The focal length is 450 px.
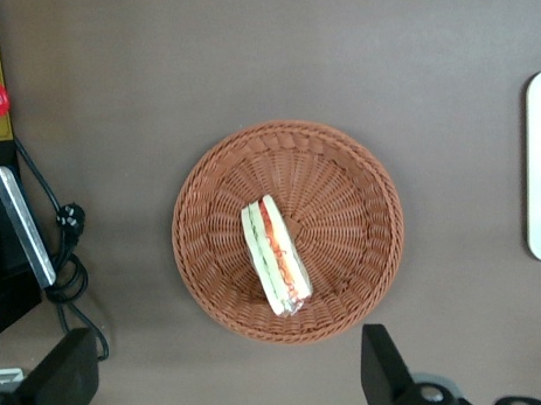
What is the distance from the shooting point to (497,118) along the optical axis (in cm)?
58.9

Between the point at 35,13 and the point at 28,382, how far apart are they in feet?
1.98

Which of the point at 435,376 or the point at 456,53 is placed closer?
the point at 456,53

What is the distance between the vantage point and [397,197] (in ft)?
1.85

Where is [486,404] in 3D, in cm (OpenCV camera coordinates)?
(32.1, 30.0, 67.1)

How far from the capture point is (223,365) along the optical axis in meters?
0.68

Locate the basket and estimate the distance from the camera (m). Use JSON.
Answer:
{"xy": [345, 187], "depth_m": 0.606}

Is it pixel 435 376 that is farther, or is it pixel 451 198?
pixel 435 376

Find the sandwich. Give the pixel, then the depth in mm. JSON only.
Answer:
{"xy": [277, 257], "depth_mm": 541}

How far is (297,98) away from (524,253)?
0.39 meters

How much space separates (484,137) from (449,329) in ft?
0.92

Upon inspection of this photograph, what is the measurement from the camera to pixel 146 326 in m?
0.67

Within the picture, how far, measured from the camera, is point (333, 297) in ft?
2.05

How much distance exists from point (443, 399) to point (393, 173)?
0.53 meters

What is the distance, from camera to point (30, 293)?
63.2 cm

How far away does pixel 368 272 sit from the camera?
608mm

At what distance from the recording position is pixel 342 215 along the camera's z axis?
24.19 inches

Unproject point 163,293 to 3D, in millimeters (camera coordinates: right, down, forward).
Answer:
(-152, 128, 656)

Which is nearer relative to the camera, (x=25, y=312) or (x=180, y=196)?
(x=180, y=196)
